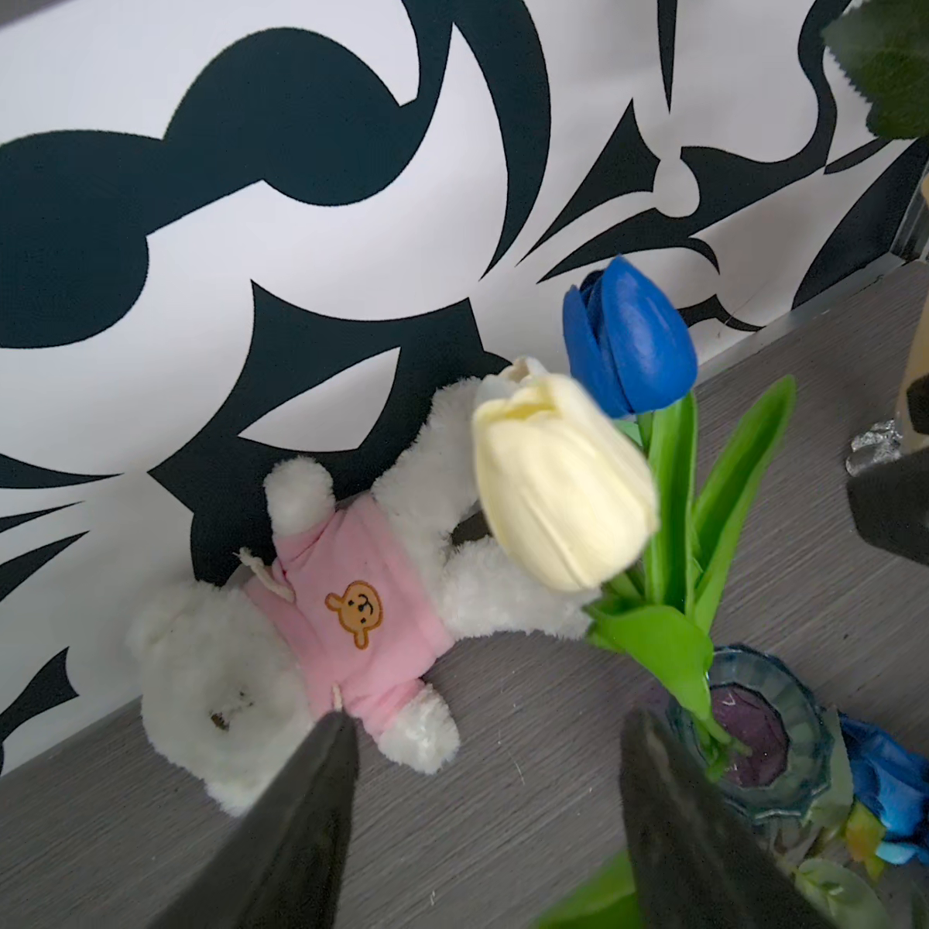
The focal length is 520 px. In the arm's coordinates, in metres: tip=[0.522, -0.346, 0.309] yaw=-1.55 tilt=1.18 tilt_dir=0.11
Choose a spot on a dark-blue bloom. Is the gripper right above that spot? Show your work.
Dark-blue bloom: pixel (632, 356)
Spot straight below the gripper: (575, 860)
Gap right in the image ≈ 0.042 m
Gap up in the image ≈ 0.078 m
Image right, in the arm's axes = (cos(yaw), sin(yaw)) = (cos(-1.55), sin(-1.55)) = (0.021, -1.000)
Image up, in the arm's axes = (-sin(yaw), cos(yaw)) = (1.000, 0.021)
Move = gap right × image right + gap up × image up = 0.042 × (0.021, -1.000) + 0.078 × (1.000, 0.021) = (0.079, -0.040) m
New position = tip + move = (0.522, -0.346) + (0.079, -0.040) = (0.601, -0.386) m
Length of the move = √(0.079² + (-0.040)²) = 0.089 m
Lined up (within 0.02 m)? 0.089 ≥ 0.02, so no
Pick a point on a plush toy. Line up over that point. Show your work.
Plush toy: pixel (306, 640)
Spot straight below the gripper: (575, 860)
Gap right in the image ≈ -0.153 m
Gap up in the image ≈ 0.103 m
Image right, in the arm's axes = (cos(yaw), sin(yaw)) = (cos(-1.55), sin(-1.55)) = (0.021, -1.000)
Image up, in the arm's axes = (-sin(yaw), cos(yaw)) = (1.000, 0.021)
Move = gap right × image right + gap up × image up = -0.153 × (0.021, -1.000) + 0.103 × (1.000, 0.021) = (0.100, 0.155) m
New position = tip + move = (0.522, -0.346) + (0.100, 0.155) = (0.622, -0.191) m
Length of the move = √(0.100² + 0.155²) = 0.184 m
Lined up before moving (within 0.02 m)? 0.184 ≥ 0.02, so no
